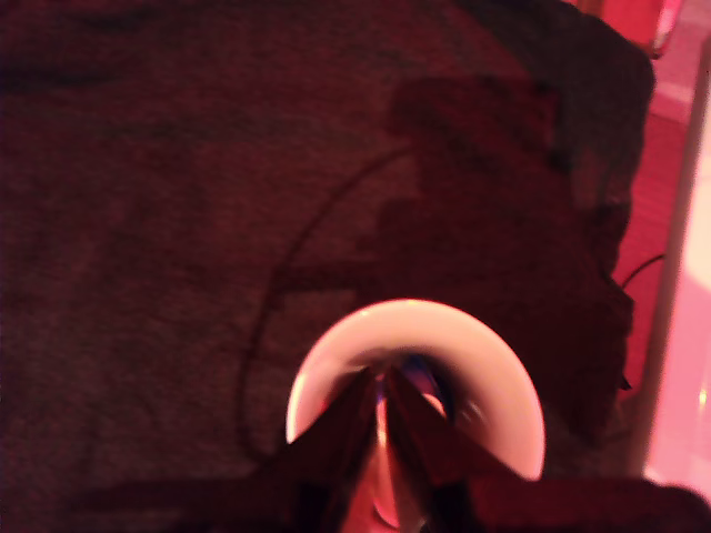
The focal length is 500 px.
1. distance from camera to the spot at [167, 278]?
a) 25.2 cm b) 41.6 cm
a
2. distance from camera to the spot at [662, 431]?
a) 46.7 cm b) 23.2 cm
b
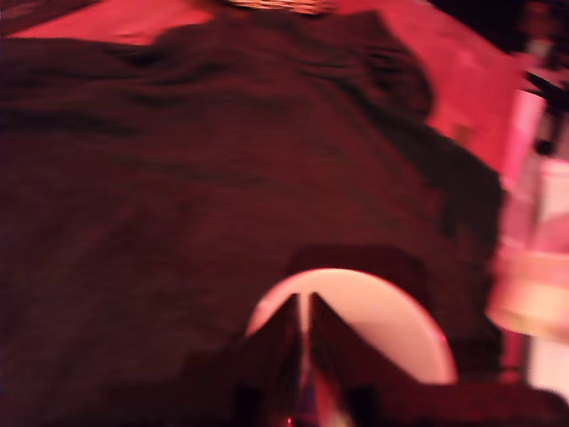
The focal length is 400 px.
3. distance from camera to the spot at [314, 110]?
a) 61.5 cm b) 35.9 cm
b
4. distance from camera to the spot at [434, 272]?
a) 29.1 cm b) 16.9 cm
a
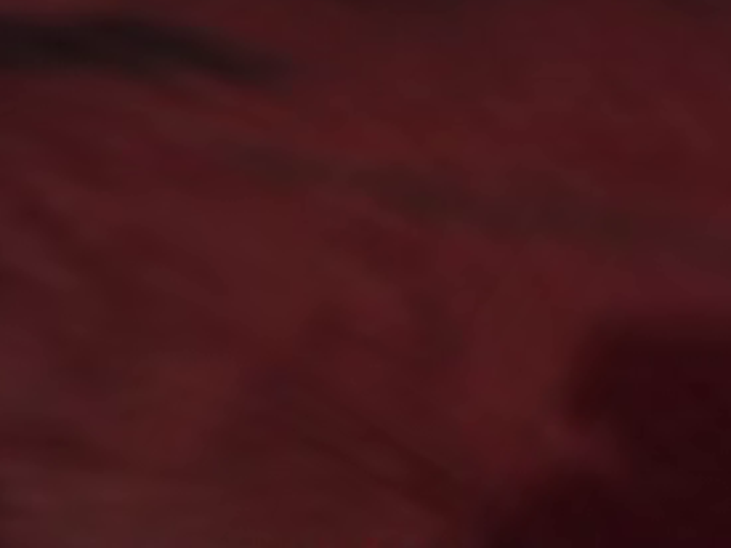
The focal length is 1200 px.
5. distance from camera to the spot at [352, 541]?
a) 12.3 cm b) 17.9 cm c) 8.4 cm d) 26.2 cm
d
6. distance from camera to the spot at [729, 347]?
a) 17.9 cm b) 10.7 cm c) 30.0 cm
c
